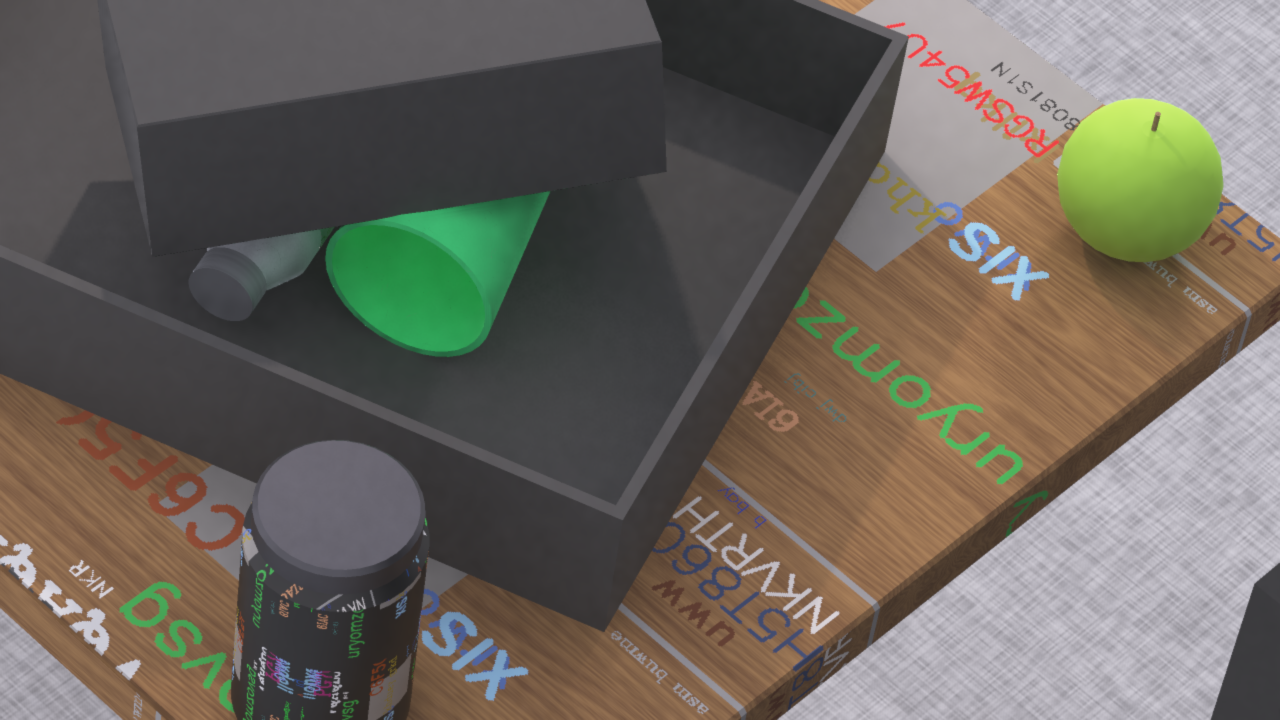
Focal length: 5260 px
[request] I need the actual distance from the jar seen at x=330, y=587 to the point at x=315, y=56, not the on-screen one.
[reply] Roughly 0.26 m
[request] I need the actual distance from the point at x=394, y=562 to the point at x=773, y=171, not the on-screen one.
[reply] Roughly 0.38 m
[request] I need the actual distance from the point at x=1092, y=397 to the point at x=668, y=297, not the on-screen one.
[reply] Roughly 0.19 m
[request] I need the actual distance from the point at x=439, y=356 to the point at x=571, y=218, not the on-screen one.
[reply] Roughly 0.10 m
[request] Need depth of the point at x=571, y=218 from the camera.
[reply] Roughly 2.28 m
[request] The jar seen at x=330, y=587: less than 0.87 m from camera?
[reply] No
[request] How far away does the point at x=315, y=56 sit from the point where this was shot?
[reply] Roughly 2.14 m
